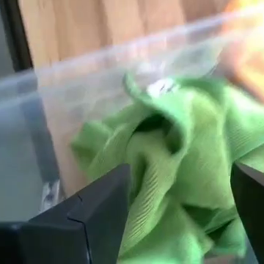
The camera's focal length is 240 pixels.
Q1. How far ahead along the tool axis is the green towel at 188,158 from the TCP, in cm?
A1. around 5.1 cm

